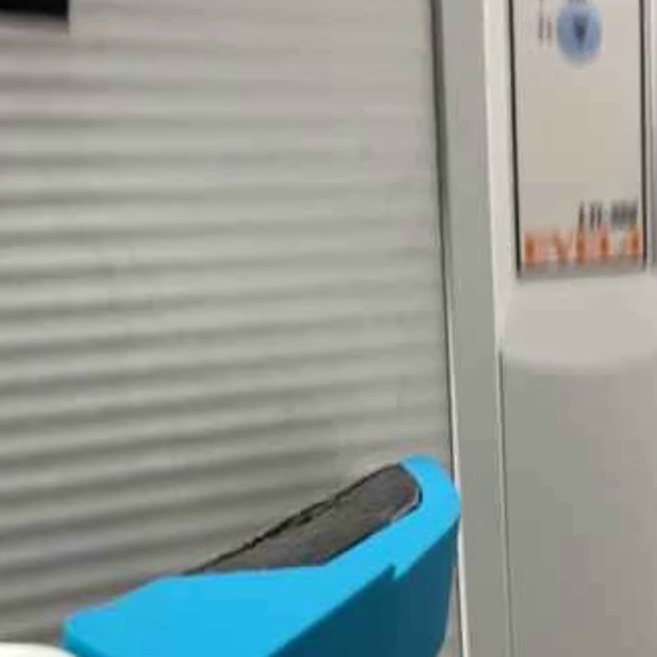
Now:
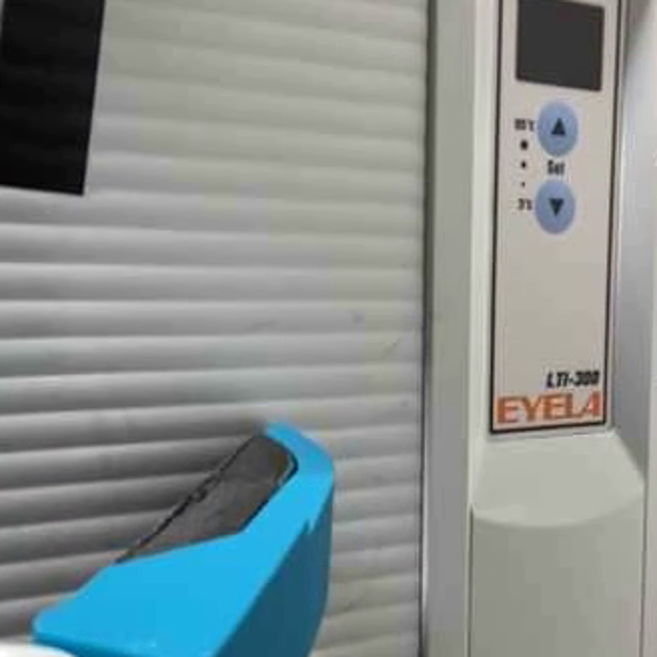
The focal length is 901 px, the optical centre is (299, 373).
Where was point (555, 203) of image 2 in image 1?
[579, 29]
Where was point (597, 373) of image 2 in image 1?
[635, 208]
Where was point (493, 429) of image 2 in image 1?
[521, 269]
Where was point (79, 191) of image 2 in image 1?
[63, 18]
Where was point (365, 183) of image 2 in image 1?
[366, 10]
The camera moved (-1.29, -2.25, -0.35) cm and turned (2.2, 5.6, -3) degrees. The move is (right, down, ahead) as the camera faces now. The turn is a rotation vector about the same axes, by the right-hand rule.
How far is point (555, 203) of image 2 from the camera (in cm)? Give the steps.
In image 1: (579, 29)
Lens distortion: small
Corrected for the turn = (579, 29) rotated by (-2.2, -5.6, 3) degrees = (498, 88)
Parallax in y = 88 - 203 = -115 px
Pixels from centre = 88 - 373 = -285 px
Depth = (focal length * move down - pixels from centre * move ahead) / parallax = (901 * (-2.25) - (-285) * (-0.35)) / (-115) = (-2027.25 - 99.75) / (-115) = -2127 / (-115) = 18.5 cm
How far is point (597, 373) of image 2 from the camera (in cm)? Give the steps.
In image 1: (635, 208)
Lens distortion: small
Corrected for the turn = (635, 208) rotated by (-2.2, -5.6, 3) degrees = (543, 263)
Parallax in y = 263 - 373 = -110 px
Pixels from centre = 263 - 373 = -110 px
Depth = (focal length * move down - pixels from centre * move ahead) / parallax = (901 * (-2.25) - (-110) * (-0.35)) / (-110) = (-2027.25 - 38.5) / (-110) = -2065.75 / (-110) = 18.8 cm
